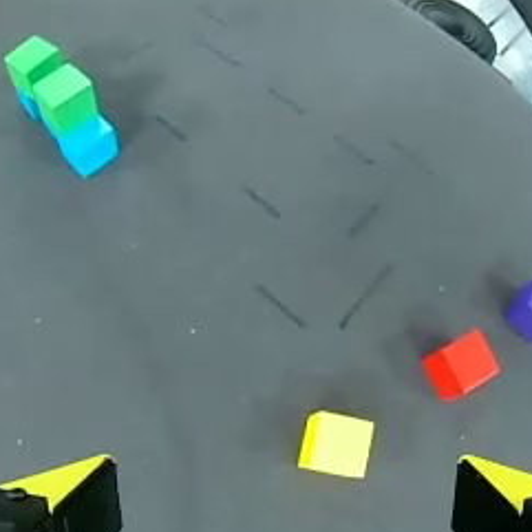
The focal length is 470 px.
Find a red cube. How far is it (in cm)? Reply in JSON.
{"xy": [462, 365], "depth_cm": 25.9}
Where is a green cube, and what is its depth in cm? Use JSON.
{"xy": [65, 96], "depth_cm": 23.5}
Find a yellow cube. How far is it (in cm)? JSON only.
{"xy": [336, 447], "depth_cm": 23.1}
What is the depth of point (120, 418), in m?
0.242
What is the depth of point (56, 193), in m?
0.277
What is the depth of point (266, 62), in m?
0.348
